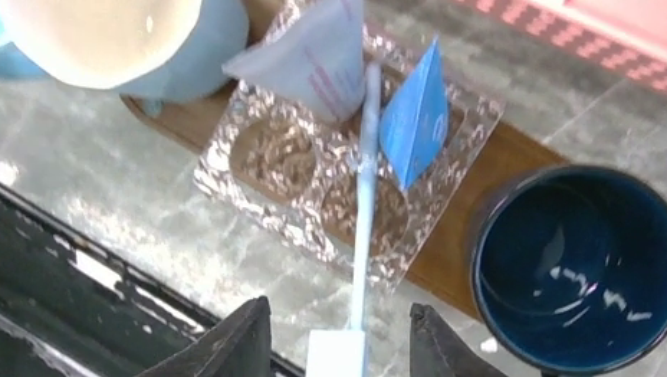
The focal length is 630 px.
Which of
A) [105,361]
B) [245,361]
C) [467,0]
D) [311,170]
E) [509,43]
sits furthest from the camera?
[105,361]

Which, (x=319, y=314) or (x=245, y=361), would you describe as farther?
(x=319, y=314)

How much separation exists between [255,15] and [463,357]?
278 mm

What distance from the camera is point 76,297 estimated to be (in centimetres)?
38.8

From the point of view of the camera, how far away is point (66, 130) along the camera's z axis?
0.387m

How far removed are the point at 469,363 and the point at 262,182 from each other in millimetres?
179

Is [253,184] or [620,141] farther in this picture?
[620,141]

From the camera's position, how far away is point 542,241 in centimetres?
34.7

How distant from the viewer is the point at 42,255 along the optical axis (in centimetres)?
38.9

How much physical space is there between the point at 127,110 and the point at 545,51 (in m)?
0.249

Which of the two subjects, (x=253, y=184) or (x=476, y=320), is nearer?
(x=253, y=184)

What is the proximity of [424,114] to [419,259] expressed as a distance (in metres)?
0.158

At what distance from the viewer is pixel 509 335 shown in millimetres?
262

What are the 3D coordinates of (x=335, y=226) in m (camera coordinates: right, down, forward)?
(0.001, 0.017, 0.267)

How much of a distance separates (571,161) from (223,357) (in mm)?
304

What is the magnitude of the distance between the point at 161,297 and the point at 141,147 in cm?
9.2

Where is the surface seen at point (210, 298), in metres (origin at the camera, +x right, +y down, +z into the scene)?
(-0.075, 0.067, 0.381)

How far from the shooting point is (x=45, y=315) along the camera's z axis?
1.276 ft

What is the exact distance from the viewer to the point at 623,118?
357 mm

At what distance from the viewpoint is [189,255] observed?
15.03 inches

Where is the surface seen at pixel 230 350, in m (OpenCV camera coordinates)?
(-0.018, 0.028, 0.106)

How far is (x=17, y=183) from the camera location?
391 millimetres

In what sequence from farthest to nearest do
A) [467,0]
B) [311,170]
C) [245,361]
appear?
1. [467,0]
2. [311,170]
3. [245,361]
